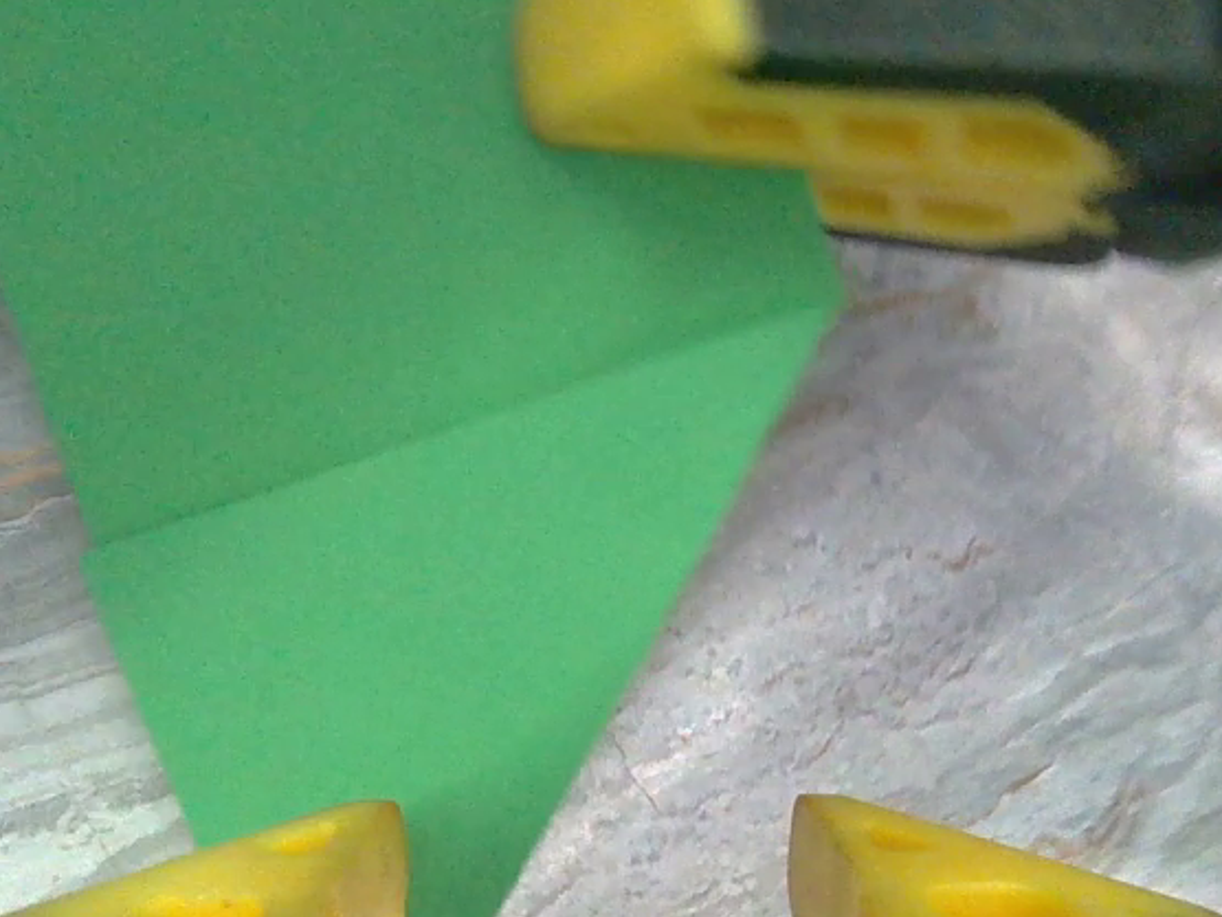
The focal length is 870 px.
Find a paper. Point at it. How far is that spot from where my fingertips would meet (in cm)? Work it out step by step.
Where the fingertips would meet: at (594, 847), depth ≈ 9.3 cm
Paper: at (412, 388), depth ≈ 10.8 cm
Ahead = object depth - fingertip depth = 10.8 - 9.3 = 1.5 cm
Right of the fingertips ≈ -2.3 cm
Down from the fingertips ≈ -5.2 cm
Distance = √(ahead² + right² + down²) = √(1.5² + (-2.3)² + (-5.2)²) = 5.9 cm
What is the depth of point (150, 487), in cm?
11.4
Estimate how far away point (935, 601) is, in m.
0.16
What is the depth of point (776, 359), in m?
0.10
